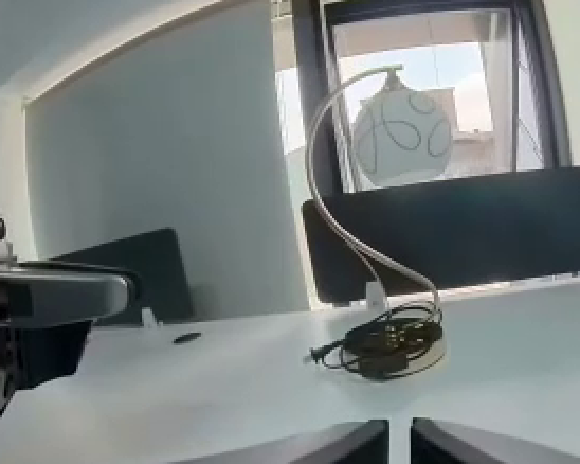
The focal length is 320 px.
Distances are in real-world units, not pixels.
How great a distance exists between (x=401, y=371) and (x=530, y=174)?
478 mm

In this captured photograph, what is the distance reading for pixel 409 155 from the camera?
348 mm

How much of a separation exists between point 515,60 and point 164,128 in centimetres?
120.4

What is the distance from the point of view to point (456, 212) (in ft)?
1.902

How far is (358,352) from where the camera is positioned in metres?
0.403

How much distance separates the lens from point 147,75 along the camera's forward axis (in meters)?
1.079

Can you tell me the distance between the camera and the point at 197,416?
385mm

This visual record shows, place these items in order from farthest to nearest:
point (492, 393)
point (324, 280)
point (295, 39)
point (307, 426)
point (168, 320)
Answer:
point (295, 39) > point (168, 320) > point (324, 280) > point (307, 426) > point (492, 393)

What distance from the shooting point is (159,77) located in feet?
3.472

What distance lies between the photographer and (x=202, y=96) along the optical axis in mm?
998

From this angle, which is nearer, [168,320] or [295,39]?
[168,320]

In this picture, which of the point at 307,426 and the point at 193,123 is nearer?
the point at 307,426

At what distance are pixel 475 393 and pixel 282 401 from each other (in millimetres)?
231

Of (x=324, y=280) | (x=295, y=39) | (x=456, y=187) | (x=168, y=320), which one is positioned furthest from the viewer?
(x=295, y=39)

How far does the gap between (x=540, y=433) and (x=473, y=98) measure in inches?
45.27

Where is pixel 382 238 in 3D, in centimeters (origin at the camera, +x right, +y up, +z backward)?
(18.6, -1.1, -64.3)

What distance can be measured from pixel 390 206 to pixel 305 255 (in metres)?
0.355

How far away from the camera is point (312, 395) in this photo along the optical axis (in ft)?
1.217

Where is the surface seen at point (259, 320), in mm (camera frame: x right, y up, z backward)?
(-77, -205, -762)

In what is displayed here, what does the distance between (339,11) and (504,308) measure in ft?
3.363

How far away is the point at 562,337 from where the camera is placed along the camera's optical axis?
12.06 inches

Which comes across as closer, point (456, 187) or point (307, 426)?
point (307, 426)

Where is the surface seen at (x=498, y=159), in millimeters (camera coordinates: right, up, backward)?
(784, 308, -1057)
